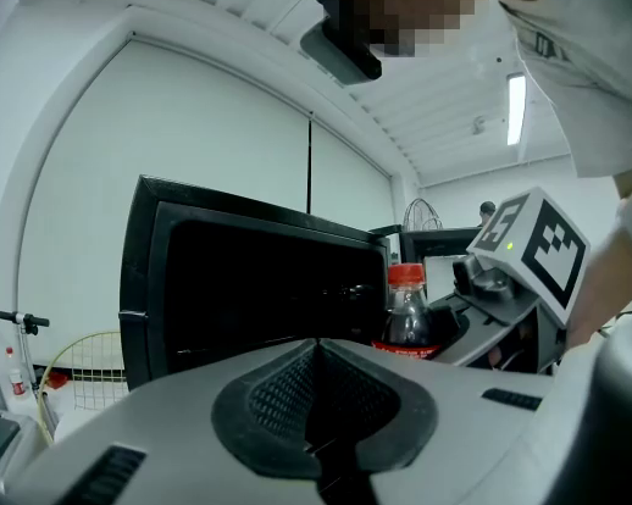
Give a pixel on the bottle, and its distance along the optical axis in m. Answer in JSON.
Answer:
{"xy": [406, 308], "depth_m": 0.138}

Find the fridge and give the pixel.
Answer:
[255, 298]

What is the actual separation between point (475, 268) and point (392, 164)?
8.508 ft

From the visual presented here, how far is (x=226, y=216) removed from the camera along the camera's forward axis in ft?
0.480

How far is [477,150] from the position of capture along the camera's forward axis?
199.0 cm

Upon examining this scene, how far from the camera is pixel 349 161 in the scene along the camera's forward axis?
1.840 metres

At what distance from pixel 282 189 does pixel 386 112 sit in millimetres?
1588

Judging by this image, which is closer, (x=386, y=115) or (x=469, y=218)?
(x=386, y=115)

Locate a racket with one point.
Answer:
(87, 362)

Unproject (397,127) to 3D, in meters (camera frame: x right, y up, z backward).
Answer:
(0.988, 1.539, -1.897)

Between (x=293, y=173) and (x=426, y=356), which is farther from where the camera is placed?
(x=293, y=173)

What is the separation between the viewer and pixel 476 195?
2.333m

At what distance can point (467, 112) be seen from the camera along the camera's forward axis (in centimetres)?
143.2

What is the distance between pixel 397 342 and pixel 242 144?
4.314 feet

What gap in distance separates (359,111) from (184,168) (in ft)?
5.812

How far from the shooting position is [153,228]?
4.27 inches

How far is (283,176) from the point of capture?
125.6 centimetres

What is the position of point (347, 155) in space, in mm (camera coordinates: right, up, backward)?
(330, 1040, -1823)

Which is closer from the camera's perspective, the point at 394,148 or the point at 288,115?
the point at 288,115

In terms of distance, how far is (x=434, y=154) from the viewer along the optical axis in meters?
2.272
